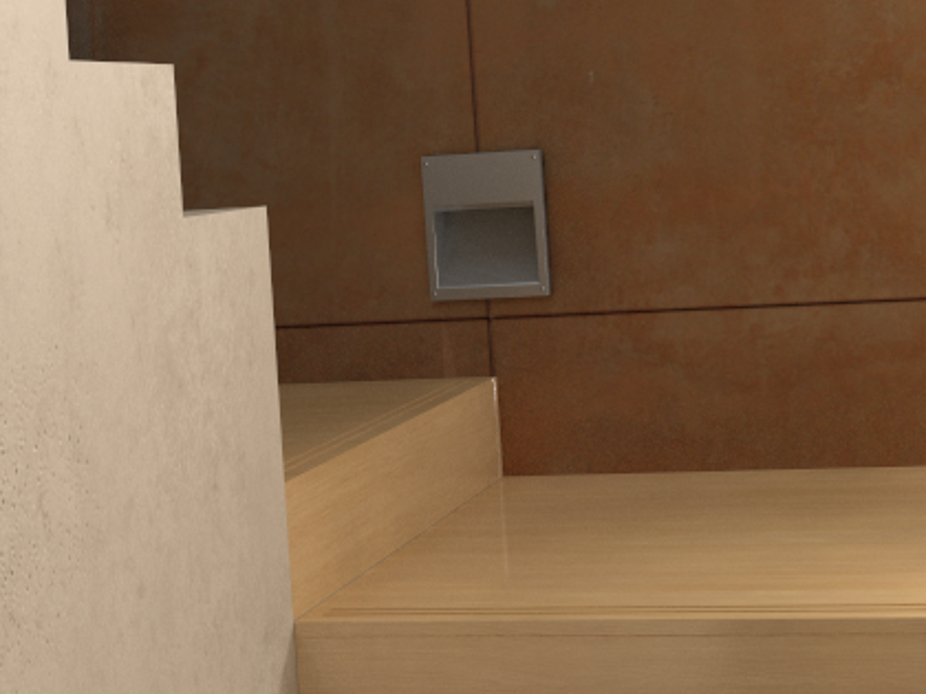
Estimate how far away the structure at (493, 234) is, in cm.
353.6
